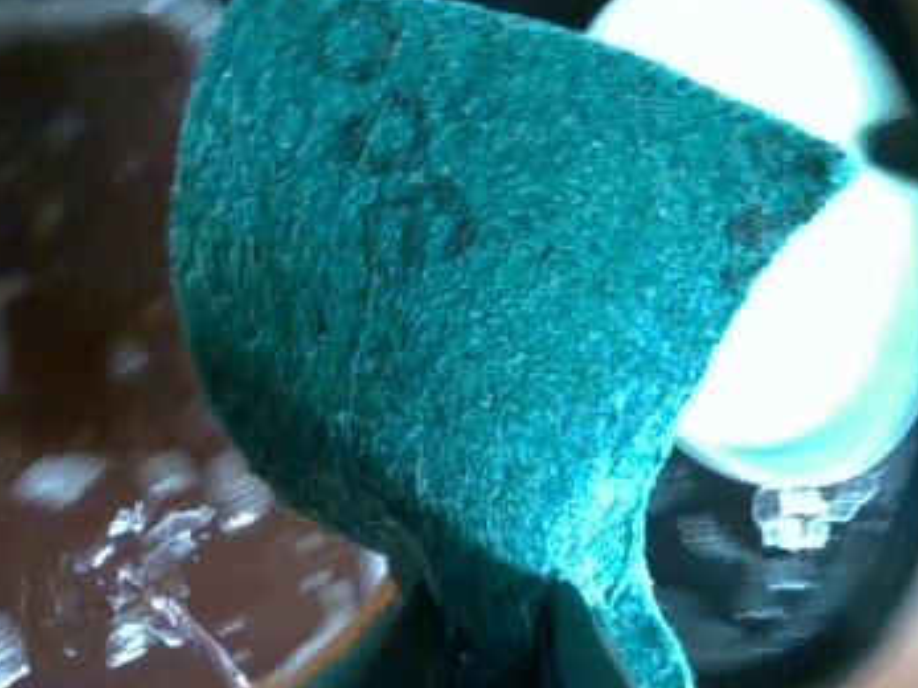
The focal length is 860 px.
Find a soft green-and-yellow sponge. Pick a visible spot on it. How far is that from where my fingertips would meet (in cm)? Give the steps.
Where the fingertips would meet: pixel (484, 627), depth ≈ 9.5 cm
Soft green-and-yellow sponge: pixel (432, 297), depth ≈ 8.3 cm
Ahead = object depth - fingertip depth = 8.3 - 9.5 = -1.2 cm
Right of the fingertips ≈ -0.5 cm
Down from the fingertips ≈ -3.6 cm
Straight-line distance = √(ahead² + right² + down²) = √((-1.2)² + (-0.5)² + (-3.6)²) = 3.8 cm
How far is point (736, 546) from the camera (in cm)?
31.4
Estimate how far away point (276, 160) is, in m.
0.087
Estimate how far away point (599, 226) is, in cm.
8.5
